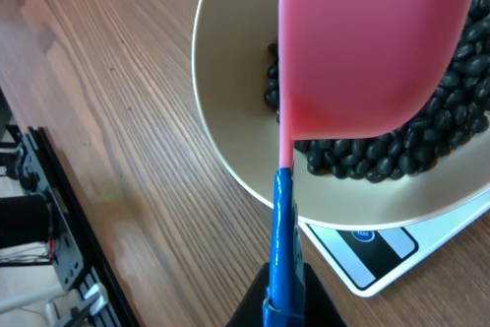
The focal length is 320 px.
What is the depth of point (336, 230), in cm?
22.4
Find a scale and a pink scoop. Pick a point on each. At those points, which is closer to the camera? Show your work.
Scale: pixel (367, 271), depth ≈ 21.3 cm
Pink scoop: pixel (369, 34), depth ≈ 7.7 cm
Compare the depths: 7.7 < 21.3
Answer: pink scoop
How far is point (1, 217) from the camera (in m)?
0.370
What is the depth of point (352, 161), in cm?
17.5
